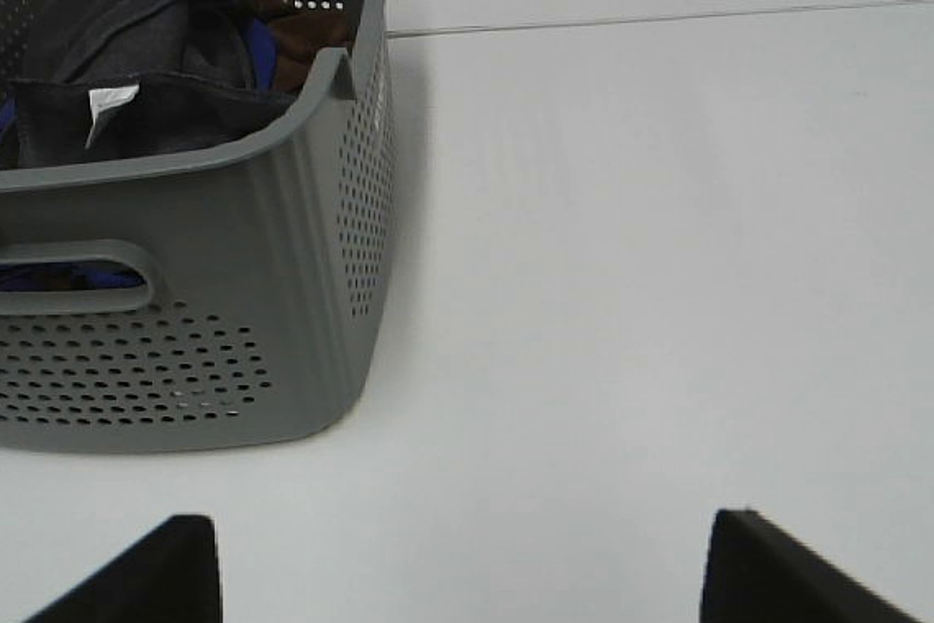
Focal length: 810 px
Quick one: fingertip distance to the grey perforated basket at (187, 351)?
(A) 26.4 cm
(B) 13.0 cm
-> A
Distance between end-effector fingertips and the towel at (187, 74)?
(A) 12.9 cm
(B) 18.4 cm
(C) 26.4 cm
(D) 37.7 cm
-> D
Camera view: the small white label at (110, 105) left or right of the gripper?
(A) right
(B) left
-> B
